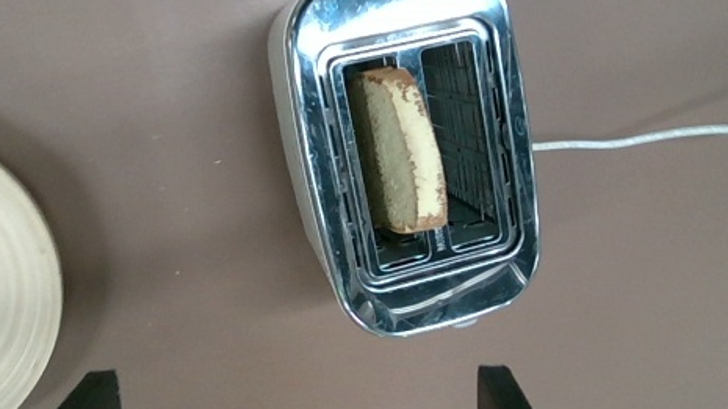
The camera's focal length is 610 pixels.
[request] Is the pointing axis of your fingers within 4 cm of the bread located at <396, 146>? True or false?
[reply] False.
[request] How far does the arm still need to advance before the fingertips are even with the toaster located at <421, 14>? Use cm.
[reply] 23.3 cm from the fingertips.
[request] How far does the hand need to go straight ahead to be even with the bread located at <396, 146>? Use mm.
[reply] The bread located at <396, 146> is 208 mm ahead.
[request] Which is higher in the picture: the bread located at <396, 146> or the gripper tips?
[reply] In the picture, the bread located at <396, 146> appears higher than the gripper tips.
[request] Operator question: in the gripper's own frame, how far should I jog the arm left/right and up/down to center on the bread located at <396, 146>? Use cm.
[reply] Move the gripper 4.7 cm to the right and 4.3 cm up.
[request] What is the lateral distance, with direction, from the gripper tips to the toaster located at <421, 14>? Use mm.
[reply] 64 mm to the right, more or less.
